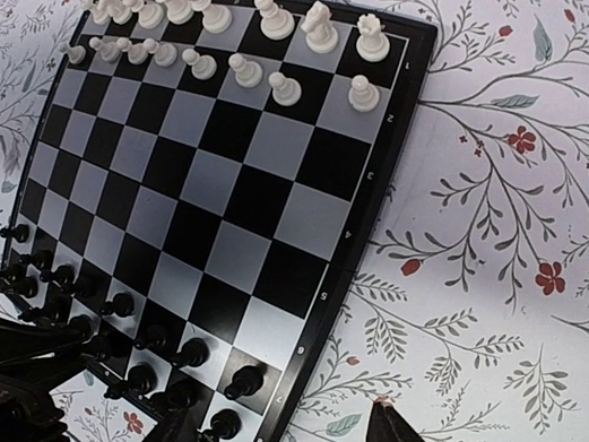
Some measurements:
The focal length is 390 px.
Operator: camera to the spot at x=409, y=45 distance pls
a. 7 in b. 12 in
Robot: a
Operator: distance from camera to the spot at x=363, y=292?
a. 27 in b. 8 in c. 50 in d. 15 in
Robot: b
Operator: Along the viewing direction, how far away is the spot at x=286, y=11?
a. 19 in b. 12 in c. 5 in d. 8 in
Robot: d
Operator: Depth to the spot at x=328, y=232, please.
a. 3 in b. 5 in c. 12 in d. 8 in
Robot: d
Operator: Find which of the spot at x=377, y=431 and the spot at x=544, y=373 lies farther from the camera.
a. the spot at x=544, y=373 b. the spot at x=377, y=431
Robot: a
